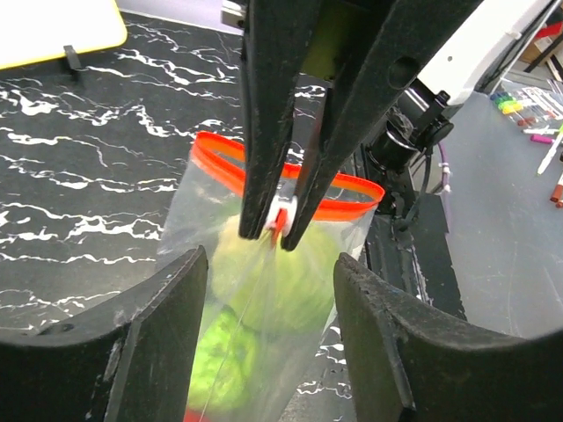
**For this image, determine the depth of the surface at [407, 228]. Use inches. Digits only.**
20.1

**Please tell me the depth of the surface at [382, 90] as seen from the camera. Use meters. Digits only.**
0.114

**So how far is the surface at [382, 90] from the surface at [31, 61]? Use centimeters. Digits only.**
52.1

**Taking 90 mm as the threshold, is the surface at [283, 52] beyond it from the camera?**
Yes

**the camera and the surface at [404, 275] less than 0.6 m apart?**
Yes

